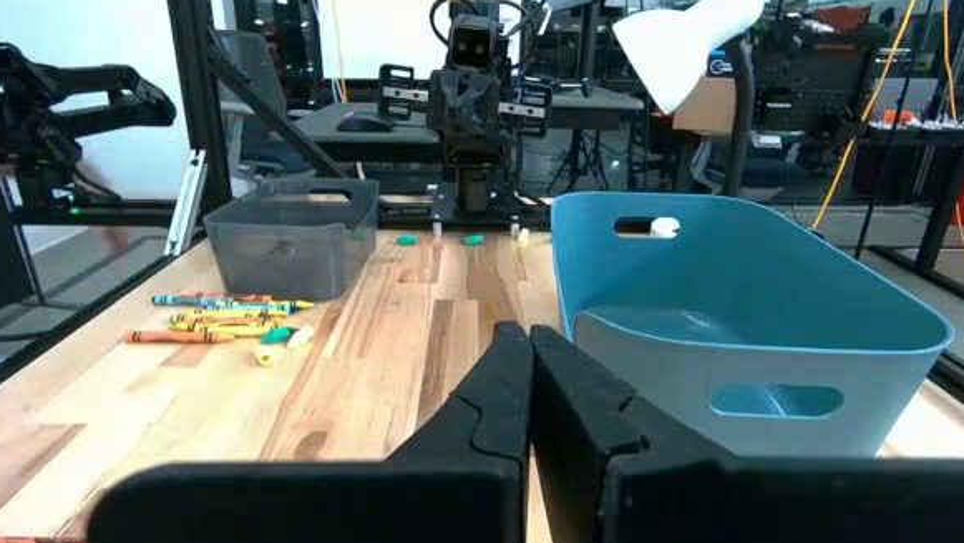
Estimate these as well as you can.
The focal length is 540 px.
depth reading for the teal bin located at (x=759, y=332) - 17.4 inches
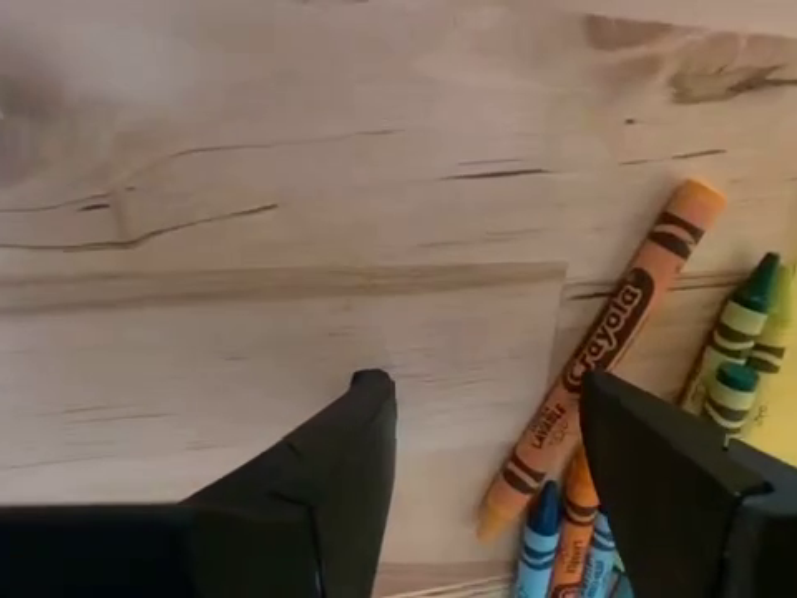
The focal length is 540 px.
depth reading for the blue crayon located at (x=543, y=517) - 5.1 inches
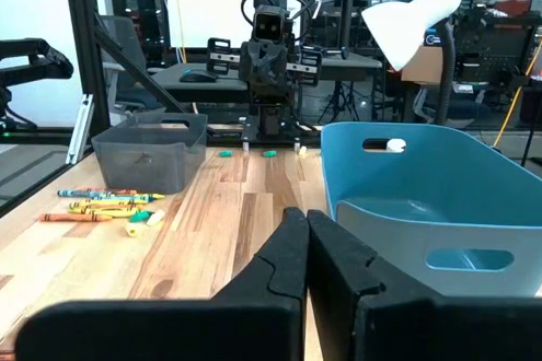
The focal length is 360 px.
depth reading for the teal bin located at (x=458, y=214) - 17.4 inches
